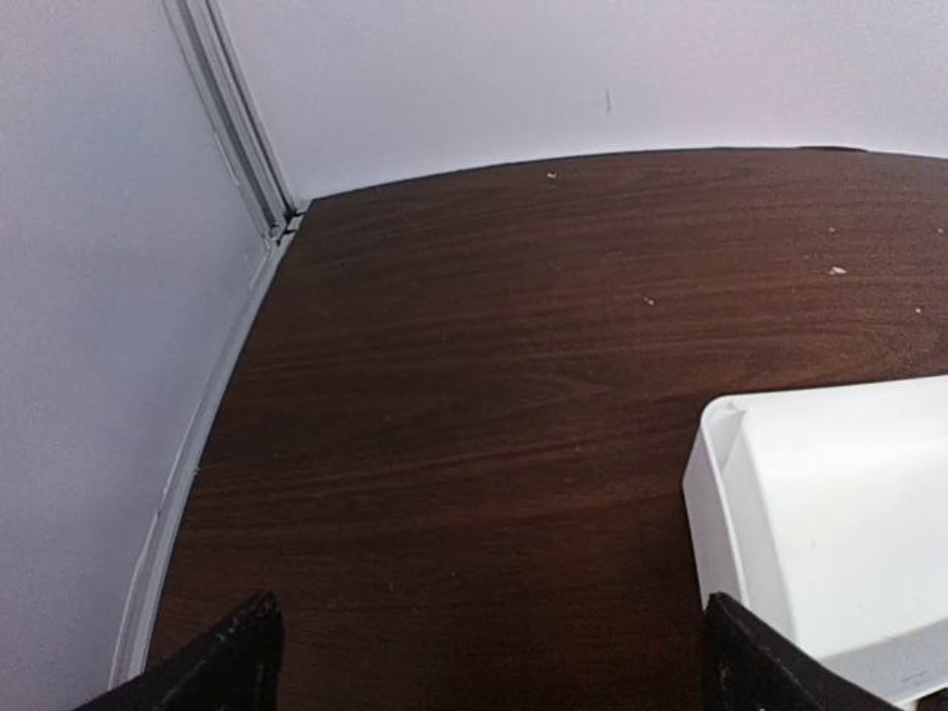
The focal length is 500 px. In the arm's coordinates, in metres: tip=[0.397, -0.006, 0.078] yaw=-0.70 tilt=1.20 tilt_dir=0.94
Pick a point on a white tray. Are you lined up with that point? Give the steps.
White tray: pixel (818, 488)
Going straight down, the gripper lands at: (524, 677)
Gap right in the picture: about 0.116 m
Gap up in the picture: about 0.053 m
Picture right, in the arm's axes = (cos(yaw), sin(yaw)) = (cos(-0.70), sin(-0.70)) = (0.765, -0.644)
Picture up, in the arm's axes = (-sin(yaw), cos(yaw)) = (0.644, 0.765)
Move = gap right * picture right + gap up * picture up = 0.116 * (0.765, -0.644) + 0.053 * (0.644, 0.765) = (0.123, -0.034) m
Target = tip + move = (0.397, -0.006) + (0.123, -0.034) = (0.520, -0.040) m
Length of the move = sqrt(0.123^2 + (-0.034)^2) = 0.128 m
Lined up (within 0.02 m)? 0.128 >= 0.02, so no
